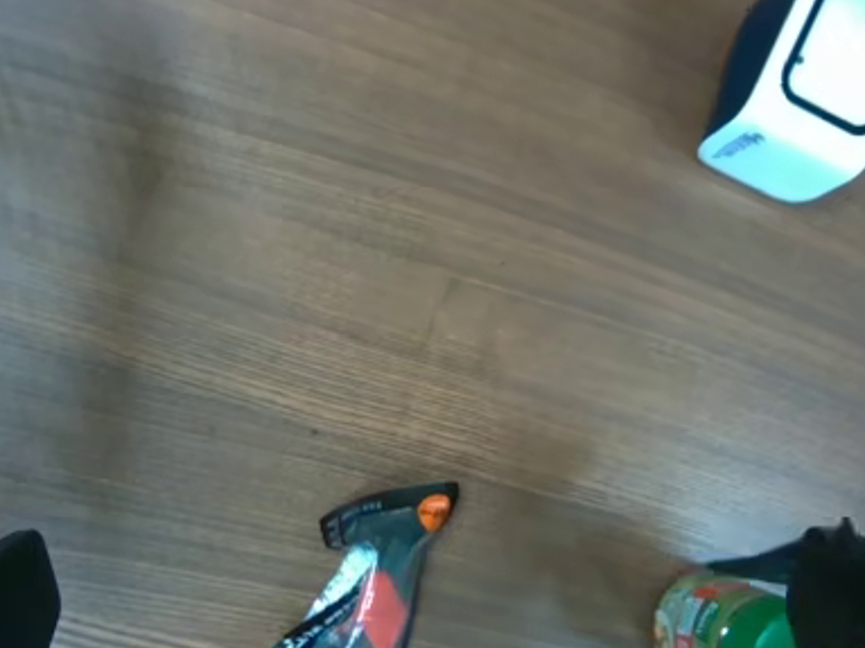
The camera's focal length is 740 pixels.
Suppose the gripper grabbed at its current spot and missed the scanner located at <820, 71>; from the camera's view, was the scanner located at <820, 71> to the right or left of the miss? right
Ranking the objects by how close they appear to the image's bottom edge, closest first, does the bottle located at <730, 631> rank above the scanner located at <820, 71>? yes
